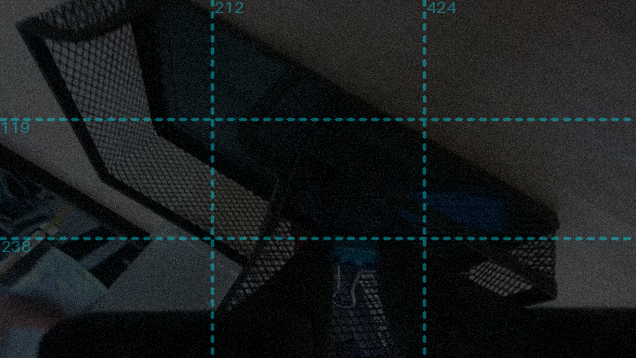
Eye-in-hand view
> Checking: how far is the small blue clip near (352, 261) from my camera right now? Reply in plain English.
In this image, the depth of the small blue clip near (352, 261) is roughly 0.104 metres.
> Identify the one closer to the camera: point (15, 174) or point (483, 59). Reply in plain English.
When point (15, 174) and point (483, 59) are compared by distance to the camera, the closer is point (483, 59).
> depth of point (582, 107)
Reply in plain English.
In camera coordinates, point (582, 107) has a depth of 0.097 metres.
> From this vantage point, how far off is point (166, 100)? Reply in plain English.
Point (166, 100) lies at roughly 0.189 metres from the camera.
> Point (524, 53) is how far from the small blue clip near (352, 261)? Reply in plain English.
The distance separating the small blue clip near (352, 261) and point (524, 53) is roughly 0.081 metres.
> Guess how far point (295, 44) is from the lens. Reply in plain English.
The picture puts point (295, 44) at a depth of 0.125 metres.
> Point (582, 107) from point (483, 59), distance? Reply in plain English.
Taking depth into account, point (582, 107) and point (483, 59) are 0.033 metres apart.
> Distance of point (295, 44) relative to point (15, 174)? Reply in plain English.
The actual distance between point (15, 174) and point (295, 44) is close to 0.515 metres.
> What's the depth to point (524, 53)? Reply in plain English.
The picture puts point (524, 53) at a depth of 0.093 metres.
